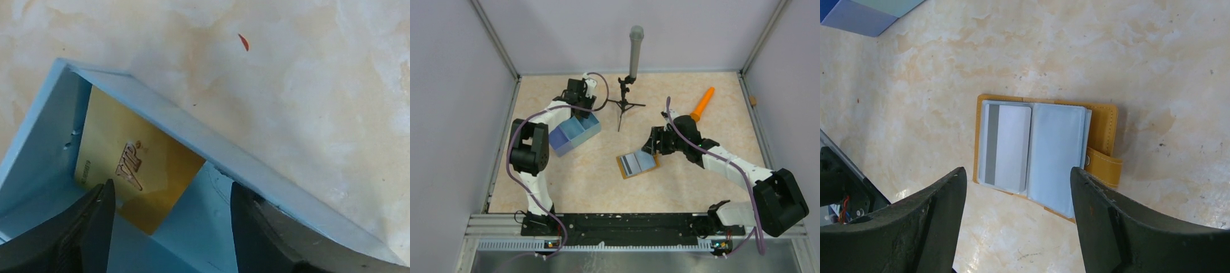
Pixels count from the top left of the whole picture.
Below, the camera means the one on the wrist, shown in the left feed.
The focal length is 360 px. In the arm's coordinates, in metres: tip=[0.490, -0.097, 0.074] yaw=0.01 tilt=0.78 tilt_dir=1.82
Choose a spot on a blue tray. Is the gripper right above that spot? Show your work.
Blue tray: at (37, 162)
Going straight down, the gripper lands at: (176, 185)
Error right in the image ≈ -0.053 m
Error up in the image ≈ 0.012 m
Image right, in the arm's axes = (cos(yaw), sin(yaw)) = (cos(0.01), sin(0.01)) = (1.000, 0.010)
Image up, in the arm's axes = (-sin(yaw), cos(yaw)) = (-0.010, 1.000)
Move = error right * image right + error up * image up = -0.053 * (1.000, 0.010) + 0.012 * (-0.010, 1.000) = (-0.053, 0.011) m
Target = tip + move = (0.490, -0.097) + (-0.053, 0.011) = (0.437, -0.086) m
Distance to move = sqrt((-0.053)^2 + 0.011^2) = 0.054 m
Lined up (within 0.02 m)? 0.054 >= 0.02, so no
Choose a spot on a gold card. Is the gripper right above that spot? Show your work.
Gold card: at (137, 165)
Going straight down, the gripper lands at: (176, 185)
Error right in the image ≈ -0.018 m
Error up in the image ≈ 0.008 m
Image right, in the arm's axes = (cos(yaw), sin(yaw)) = (cos(0.01), sin(0.01)) = (1.000, 0.010)
Image up, in the arm's axes = (-sin(yaw), cos(yaw)) = (-0.010, 1.000)
Move = error right * image right + error up * image up = -0.018 * (1.000, 0.010) + 0.008 * (-0.010, 1.000) = (-0.018, 0.008) m
Target = tip + move = (0.490, -0.097) + (-0.018, 0.008) = (0.472, -0.089) m
Distance to move = sqrt((-0.018)^2 + 0.008^2) = 0.01970 m
Lined up (within 0.02 m)? 0.01970 < 0.02, so yes
